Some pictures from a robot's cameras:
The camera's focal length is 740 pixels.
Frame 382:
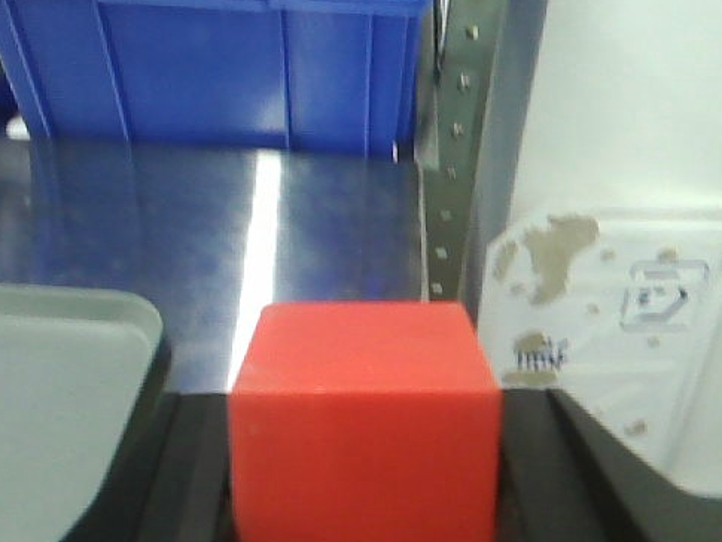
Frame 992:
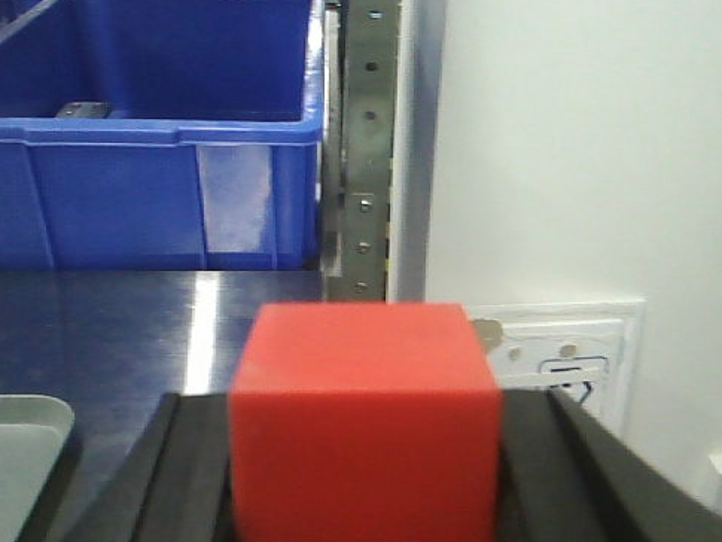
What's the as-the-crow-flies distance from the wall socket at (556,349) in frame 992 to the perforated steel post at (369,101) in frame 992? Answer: It comes to 15.8 in.
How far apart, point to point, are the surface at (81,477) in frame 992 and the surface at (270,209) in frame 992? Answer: ~10.9 in
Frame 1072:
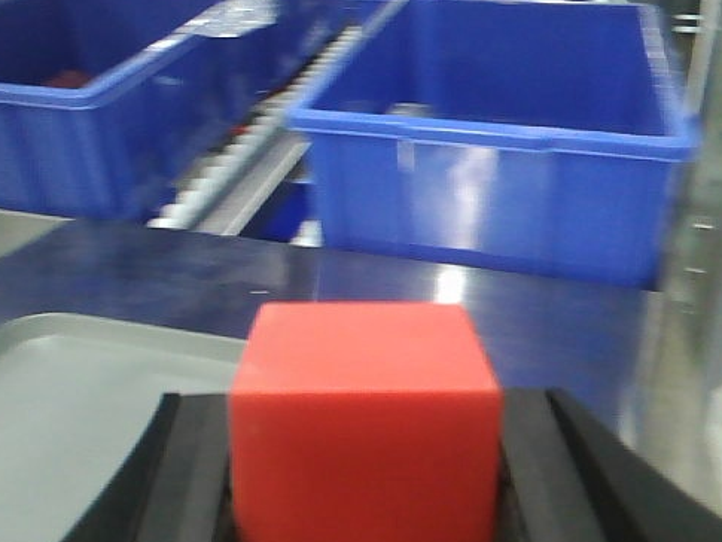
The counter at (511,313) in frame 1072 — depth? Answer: 23.6 in from the camera.
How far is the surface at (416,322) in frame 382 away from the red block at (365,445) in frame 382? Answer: Roughly 1.2 in in a straight line.
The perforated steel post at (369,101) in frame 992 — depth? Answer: The depth is 27.7 in.
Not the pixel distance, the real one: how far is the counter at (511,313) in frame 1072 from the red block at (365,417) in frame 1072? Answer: It comes to 20.7 in.
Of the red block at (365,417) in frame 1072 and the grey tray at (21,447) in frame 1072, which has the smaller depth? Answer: The red block is nearer the lens.
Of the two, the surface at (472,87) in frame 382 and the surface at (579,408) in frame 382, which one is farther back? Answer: My answer is the surface at (472,87) in frame 382.
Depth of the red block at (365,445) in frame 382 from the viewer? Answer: Around 3.6 in.
